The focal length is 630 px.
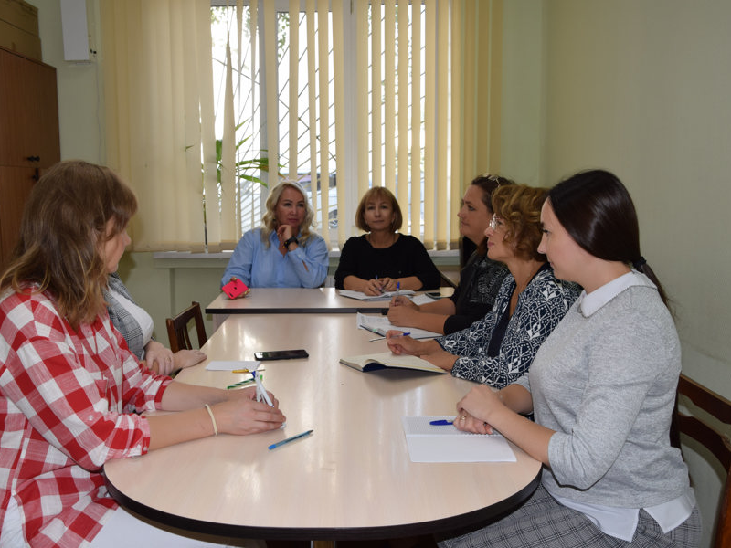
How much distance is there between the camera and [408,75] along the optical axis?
4.58m

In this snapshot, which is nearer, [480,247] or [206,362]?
[206,362]

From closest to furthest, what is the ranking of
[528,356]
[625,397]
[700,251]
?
[625,397]
[528,356]
[700,251]

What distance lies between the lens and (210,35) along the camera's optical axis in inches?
175

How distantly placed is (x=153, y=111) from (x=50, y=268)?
138 inches

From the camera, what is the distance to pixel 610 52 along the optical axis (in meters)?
3.26

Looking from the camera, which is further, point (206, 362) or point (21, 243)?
point (206, 362)

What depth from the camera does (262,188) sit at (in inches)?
182

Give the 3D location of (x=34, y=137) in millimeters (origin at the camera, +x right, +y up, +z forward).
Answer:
(-2255, 930, 4211)

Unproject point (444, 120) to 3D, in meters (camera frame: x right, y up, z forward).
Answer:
(0.57, 1.12, 4.58)

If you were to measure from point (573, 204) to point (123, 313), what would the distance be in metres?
1.59

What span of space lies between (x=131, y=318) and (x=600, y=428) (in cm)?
165

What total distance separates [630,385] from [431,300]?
6.83 feet

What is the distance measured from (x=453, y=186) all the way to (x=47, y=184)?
360 centimetres

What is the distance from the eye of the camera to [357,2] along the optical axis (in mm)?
4492

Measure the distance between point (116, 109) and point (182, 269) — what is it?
127cm

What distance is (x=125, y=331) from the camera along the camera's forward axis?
221cm

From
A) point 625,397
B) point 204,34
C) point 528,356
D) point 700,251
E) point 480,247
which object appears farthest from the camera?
point 204,34

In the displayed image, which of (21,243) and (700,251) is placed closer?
(21,243)

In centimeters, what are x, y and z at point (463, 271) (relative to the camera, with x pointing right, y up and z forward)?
(47, 1, 301)

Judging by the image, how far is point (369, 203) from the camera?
13.1 ft

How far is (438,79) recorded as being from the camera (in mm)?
4582

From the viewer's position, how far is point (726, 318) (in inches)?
83.6
